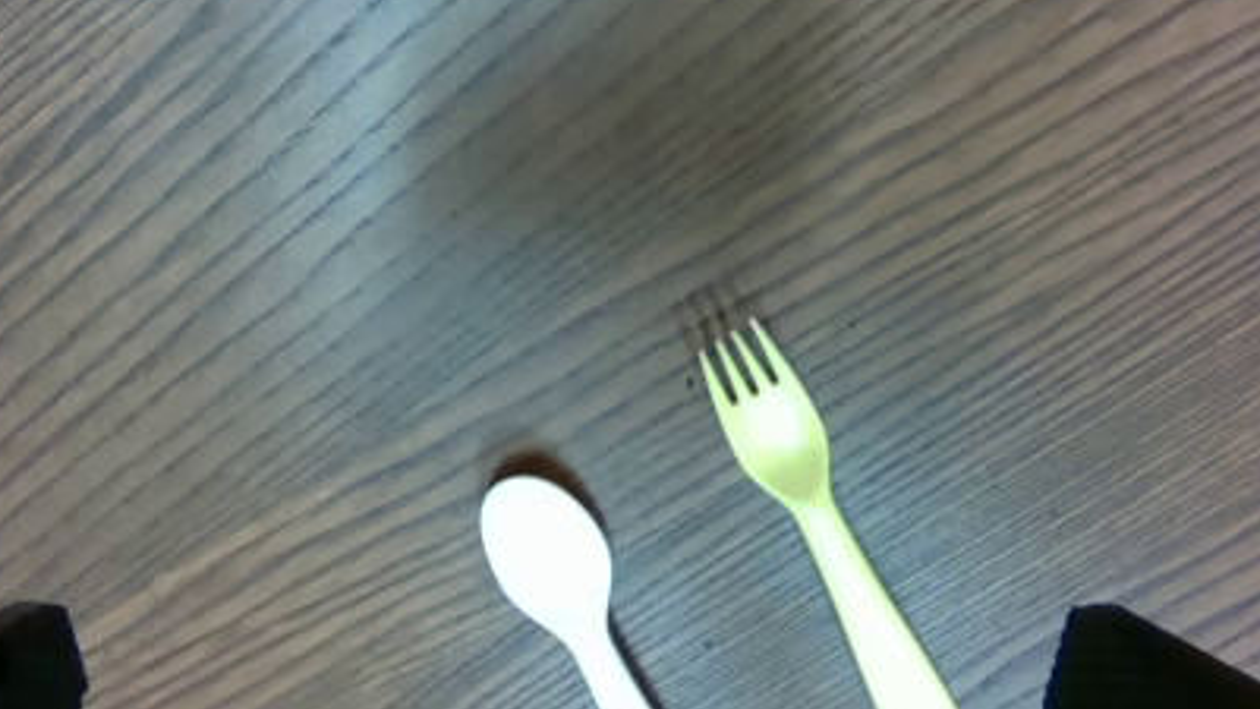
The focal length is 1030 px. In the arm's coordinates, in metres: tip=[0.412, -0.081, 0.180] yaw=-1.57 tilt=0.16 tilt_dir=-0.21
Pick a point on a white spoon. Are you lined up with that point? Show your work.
White spoon: at (540, 530)
Going straight down, the gripper lands at: (529, 233)
Offset right in the picture ≈ 0.003 m
Offset up in the picture ≈ -0.085 m
Picture right, in the arm's axes = (cos(yaw), sin(yaw)) = (cos(-1.57), sin(-1.57)) = (0.001, -1.000)
Picture up, in the arm's axes = (-sin(yaw), cos(yaw)) = (1.000, 0.001)
Move = offset right × picture right + offset up × picture up = 0.003 × (0.001, -1.000) + (-0.085) × (1.000, 0.001) = (-0.085, -0.003) m
New position = tip + move = (0.412, -0.081) + (-0.085, -0.003) = (0.327, -0.084) m
Distance to move = √((-0.085)² + (-0.003)²) = 0.085 m
Lined up (within 0.02 m)? 0.085 ≥ 0.02, so no
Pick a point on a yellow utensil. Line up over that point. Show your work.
Yellow utensil: at (770, 420)
Going straight down, the gripper lands at: (529, 233)
Offset right in the picture ≈ 0.066 m
Offset up in the picture ≈ -0.051 m
Picture right, in the arm's axes = (cos(yaw), sin(yaw)) = (cos(-1.57), sin(-1.57)) = (0.001, -1.000)
Picture up, in the arm's axes = (-sin(yaw), cos(yaw)) = (1.000, 0.001)
Move = offset right × picture right + offset up × picture up = 0.066 × (0.001, -1.000) + (-0.051) × (1.000, 0.001) = (-0.051, -0.066) m
New position = tip + move = (0.412, -0.081) + (-0.051, -0.066) = (0.361, -0.147) m
Distance to move = √((-0.051)² + (-0.066)²) = 0.083 m
Lined up before moving (within 0.02 m)? 0.083 ≥ 0.02, so no
